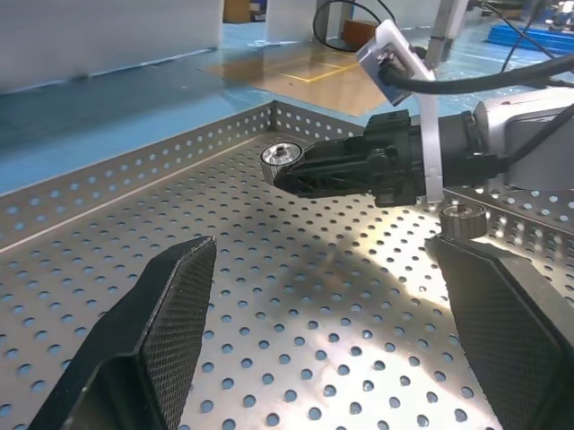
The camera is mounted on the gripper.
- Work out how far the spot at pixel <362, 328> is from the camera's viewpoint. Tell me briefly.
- 0.223 m, roughly.
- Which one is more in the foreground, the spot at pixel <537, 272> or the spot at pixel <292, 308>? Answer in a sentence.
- Pretty sure it's the spot at pixel <537, 272>.
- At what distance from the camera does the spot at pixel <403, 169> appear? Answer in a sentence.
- I'd say 0.229 m.
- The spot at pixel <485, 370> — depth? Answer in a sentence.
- The camera is 0.078 m from the spot at pixel <485, 370>.
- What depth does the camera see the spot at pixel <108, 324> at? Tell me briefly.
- About 0.062 m from the camera.
